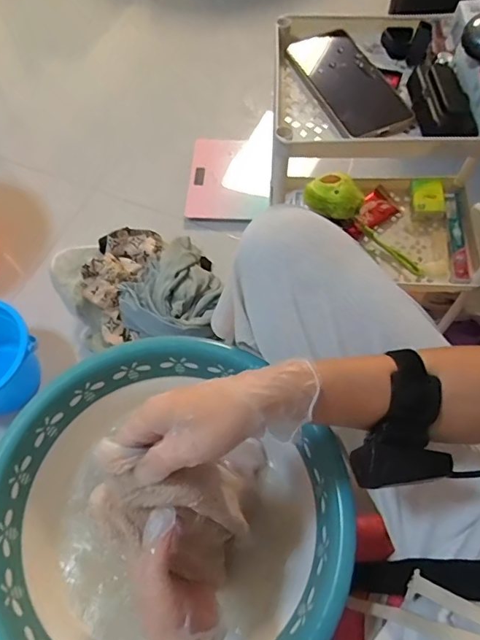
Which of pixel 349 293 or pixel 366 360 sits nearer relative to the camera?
pixel 366 360

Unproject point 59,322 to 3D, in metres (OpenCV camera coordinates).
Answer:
(-0.500, 0.009, 1.281)

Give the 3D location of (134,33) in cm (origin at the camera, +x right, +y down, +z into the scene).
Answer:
(-35.4, -94.6, 161.2)

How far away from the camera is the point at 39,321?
125.9 cm

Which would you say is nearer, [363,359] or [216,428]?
[216,428]

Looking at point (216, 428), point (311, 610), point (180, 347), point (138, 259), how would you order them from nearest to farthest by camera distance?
point (216, 428)
point (311, 610)
point (180, 347)
point (138, 259)

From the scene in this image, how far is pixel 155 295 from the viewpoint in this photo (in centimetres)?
87.9

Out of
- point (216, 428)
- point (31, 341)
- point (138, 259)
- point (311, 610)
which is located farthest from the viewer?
point (138, 259)

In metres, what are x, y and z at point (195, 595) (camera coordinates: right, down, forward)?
(-0.037, 0.224, 0.369)

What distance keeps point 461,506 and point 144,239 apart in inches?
31.20

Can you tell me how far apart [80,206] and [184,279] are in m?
0.46

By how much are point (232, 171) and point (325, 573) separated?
973 millimetres

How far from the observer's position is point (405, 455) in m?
0.34

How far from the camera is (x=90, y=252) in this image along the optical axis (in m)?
1.08

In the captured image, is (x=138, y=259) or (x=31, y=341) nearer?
(x=31, y=341)

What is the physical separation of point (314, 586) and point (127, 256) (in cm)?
76.4

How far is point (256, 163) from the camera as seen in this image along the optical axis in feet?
3.67

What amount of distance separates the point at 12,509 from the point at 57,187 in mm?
906

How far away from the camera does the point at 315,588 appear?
434mm

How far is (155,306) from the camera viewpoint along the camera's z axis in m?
0.87

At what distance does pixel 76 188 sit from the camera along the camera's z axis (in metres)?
1.18

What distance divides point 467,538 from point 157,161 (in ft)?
4.25

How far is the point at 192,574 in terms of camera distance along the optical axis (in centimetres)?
38.3
